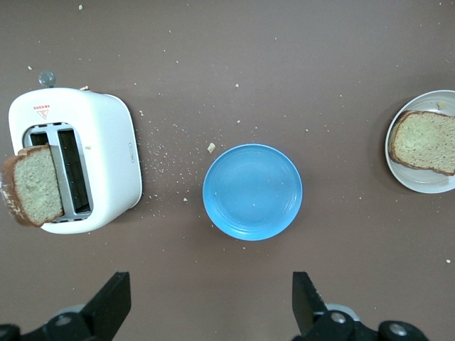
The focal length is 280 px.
* **TCP lateral offset to the toaster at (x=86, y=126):** Left: 19.7 cm
* **TCP lateral offset to the blue plate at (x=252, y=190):** Right: 5.5 cm
* **the toaster z-depth:** 39.5 cm
